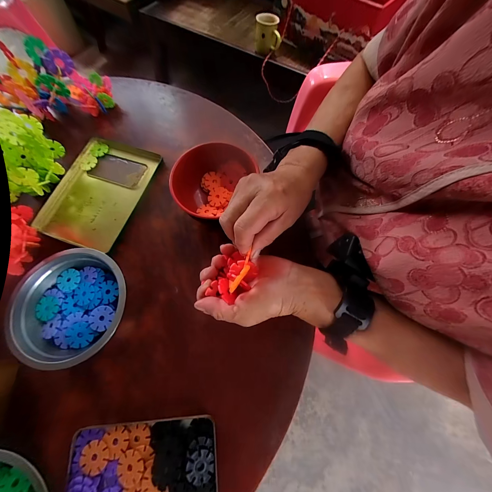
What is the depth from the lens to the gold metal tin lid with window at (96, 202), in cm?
38.7
